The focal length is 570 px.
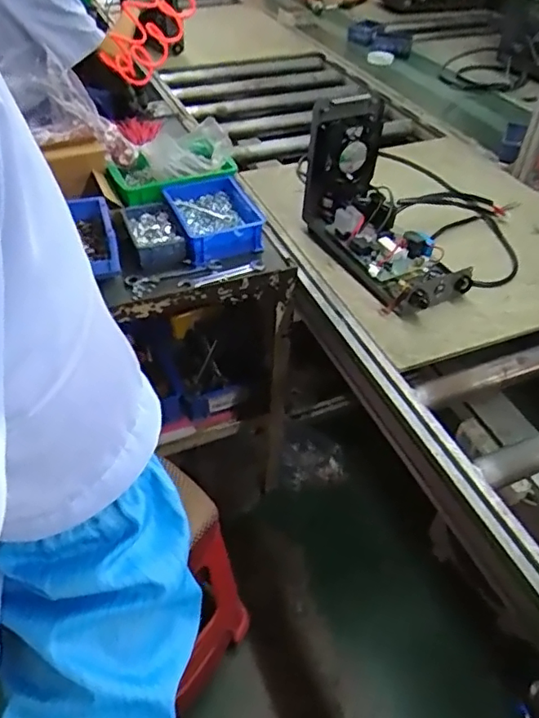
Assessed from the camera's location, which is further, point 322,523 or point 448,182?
point 322,523

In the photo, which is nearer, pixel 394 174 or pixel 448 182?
pixel 448 182

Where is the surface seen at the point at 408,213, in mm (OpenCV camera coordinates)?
(280, -293, 1138)

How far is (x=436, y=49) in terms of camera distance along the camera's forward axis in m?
2.37

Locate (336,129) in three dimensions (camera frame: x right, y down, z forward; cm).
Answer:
(12.7, -43.9, 108.0)

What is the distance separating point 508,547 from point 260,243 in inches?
26.85

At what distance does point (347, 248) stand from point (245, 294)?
0.21 metres

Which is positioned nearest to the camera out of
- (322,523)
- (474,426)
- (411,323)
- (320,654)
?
(411,323)

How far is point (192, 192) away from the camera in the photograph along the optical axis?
118.0 cm

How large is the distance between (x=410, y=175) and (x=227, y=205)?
514 mm

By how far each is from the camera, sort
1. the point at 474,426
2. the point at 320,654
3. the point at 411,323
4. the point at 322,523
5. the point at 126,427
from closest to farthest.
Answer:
1. the point at 126,427
2. the point at 411,323
3. the point at 474,426
4. the point at 320,654
5. the point at 322,523

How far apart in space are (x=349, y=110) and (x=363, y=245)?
0.27 m

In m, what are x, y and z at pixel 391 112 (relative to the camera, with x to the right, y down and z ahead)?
(0.374, -0.757, 1.734)

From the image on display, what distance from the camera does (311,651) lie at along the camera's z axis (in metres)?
1.29

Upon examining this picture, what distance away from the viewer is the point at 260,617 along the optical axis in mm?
1338

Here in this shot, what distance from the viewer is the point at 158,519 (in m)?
0.32

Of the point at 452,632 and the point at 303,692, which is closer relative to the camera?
the point at 303,692

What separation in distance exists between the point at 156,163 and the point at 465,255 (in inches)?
25.85

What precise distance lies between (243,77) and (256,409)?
125.0cm

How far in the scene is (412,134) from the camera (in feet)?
5.09

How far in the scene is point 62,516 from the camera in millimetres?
260

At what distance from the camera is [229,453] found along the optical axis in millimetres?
1621

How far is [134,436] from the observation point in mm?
283
